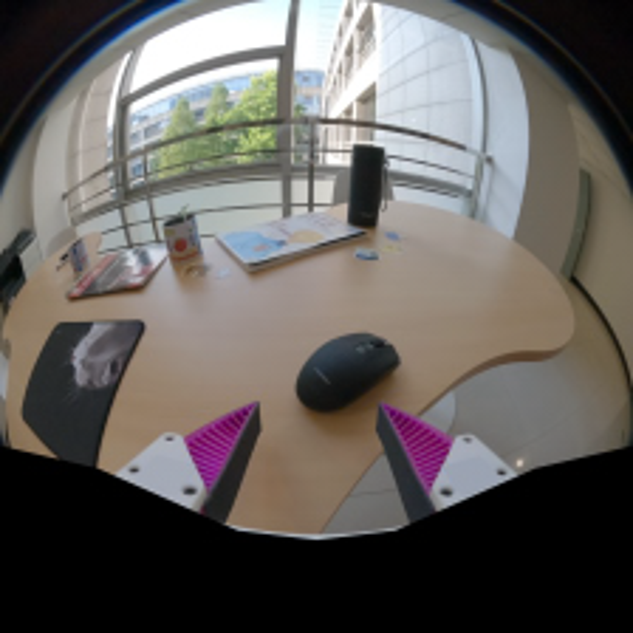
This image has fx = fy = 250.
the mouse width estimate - 2 inches.
